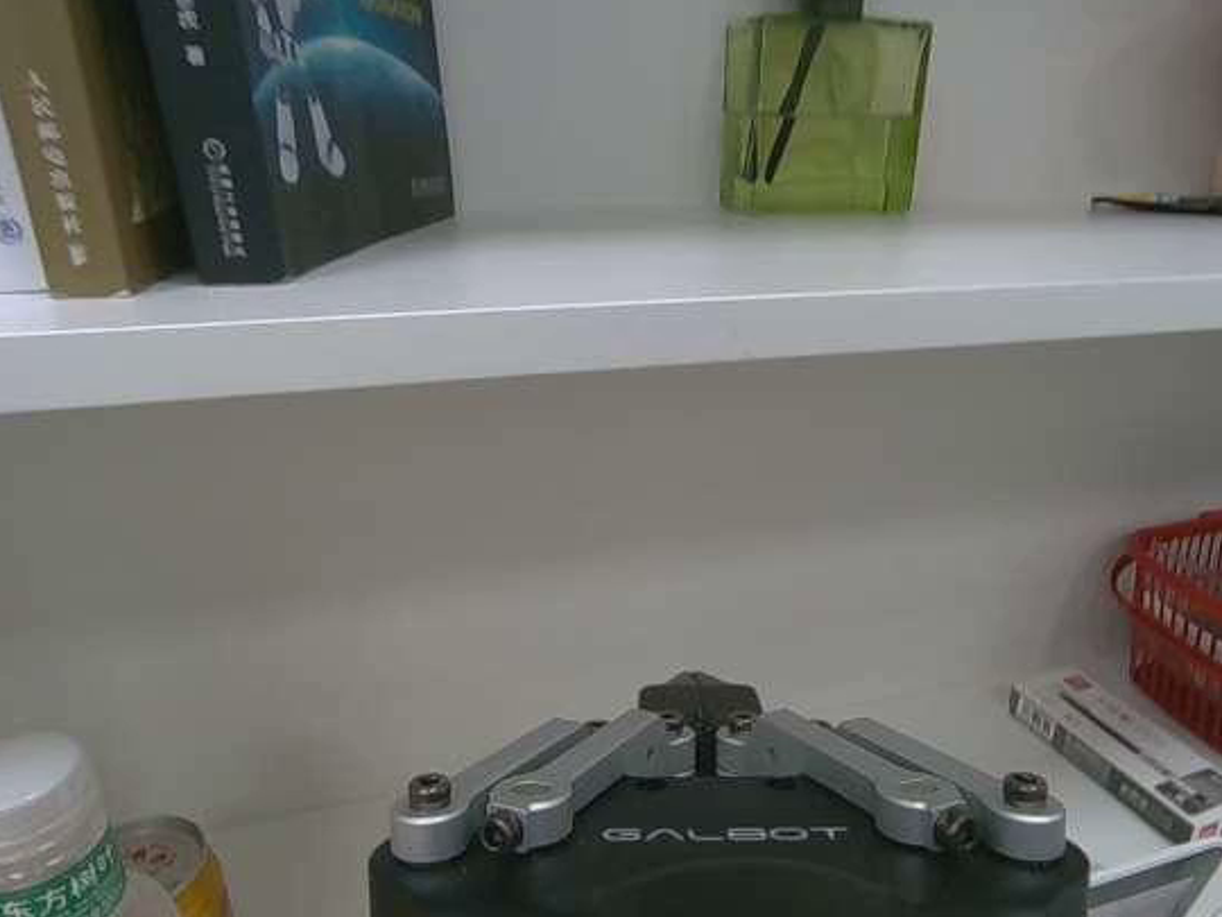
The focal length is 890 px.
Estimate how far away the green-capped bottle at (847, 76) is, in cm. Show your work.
Physical size ≈ 9.5 cm
Edges: (728, 72), (927, 80)
Size in the image = √((927 − 728)² + (80 − 72)²) = 199 px
Depth = focal length × physical size ÷ size in the image = 890 × 9.5 ÷ 199 = 42.5 cm
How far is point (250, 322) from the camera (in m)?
0.199
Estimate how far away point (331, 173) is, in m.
0.275
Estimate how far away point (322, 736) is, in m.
0.503
